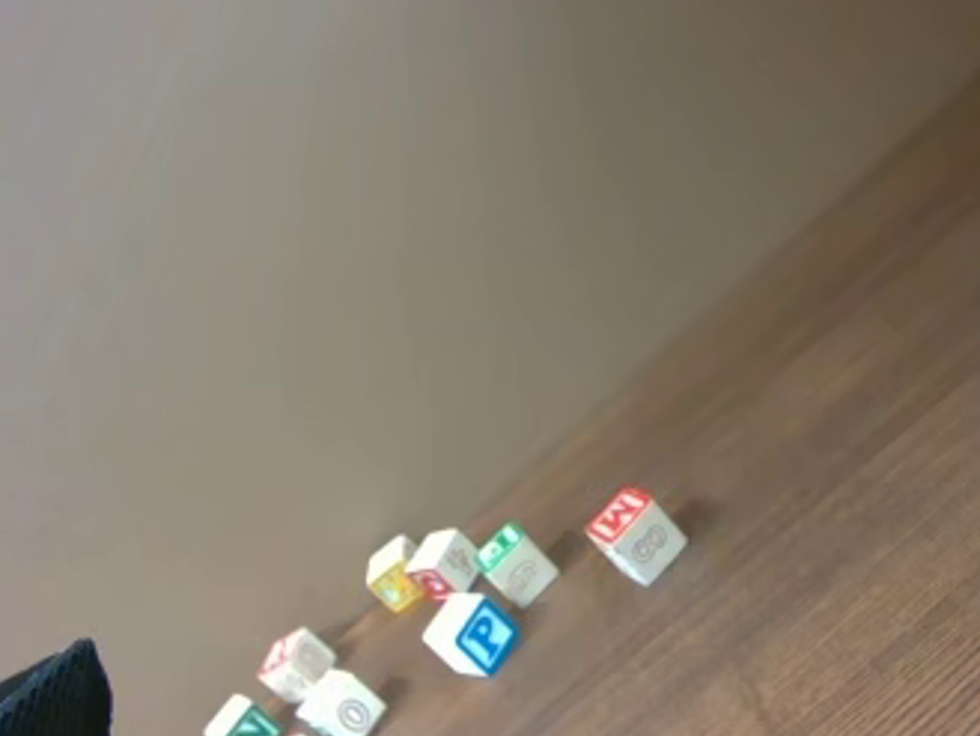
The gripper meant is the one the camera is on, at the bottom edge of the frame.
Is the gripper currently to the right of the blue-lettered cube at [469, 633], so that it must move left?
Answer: Yep
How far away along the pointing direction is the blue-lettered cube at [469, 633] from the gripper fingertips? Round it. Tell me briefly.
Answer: Looks like 31 centimetres.
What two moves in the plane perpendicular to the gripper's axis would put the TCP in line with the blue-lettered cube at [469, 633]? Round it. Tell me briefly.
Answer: Move 6 centimetres left and 26 centimetres down.
